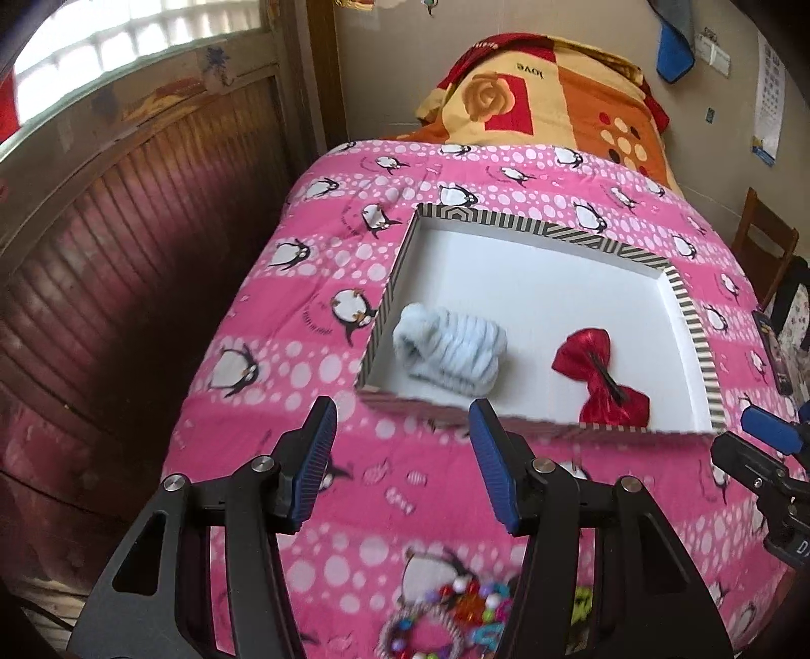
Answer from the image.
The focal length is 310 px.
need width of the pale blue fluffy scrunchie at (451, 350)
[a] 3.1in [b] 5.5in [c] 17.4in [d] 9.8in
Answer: a
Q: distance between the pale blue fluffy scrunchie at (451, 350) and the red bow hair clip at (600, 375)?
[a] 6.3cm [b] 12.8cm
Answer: b
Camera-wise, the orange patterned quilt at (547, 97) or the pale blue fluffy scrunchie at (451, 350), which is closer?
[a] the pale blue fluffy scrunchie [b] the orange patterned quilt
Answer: a
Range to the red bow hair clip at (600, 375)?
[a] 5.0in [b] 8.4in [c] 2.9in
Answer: b
